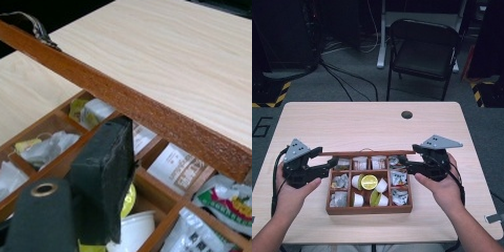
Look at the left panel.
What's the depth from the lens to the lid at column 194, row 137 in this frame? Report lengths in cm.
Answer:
7.7
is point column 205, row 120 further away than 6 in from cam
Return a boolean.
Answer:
True
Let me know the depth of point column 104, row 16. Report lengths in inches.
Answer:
24.0
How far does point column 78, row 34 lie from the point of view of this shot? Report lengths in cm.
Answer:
57.3
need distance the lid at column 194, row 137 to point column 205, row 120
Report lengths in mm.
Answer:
291
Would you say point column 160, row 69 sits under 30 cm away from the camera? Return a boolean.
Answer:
False
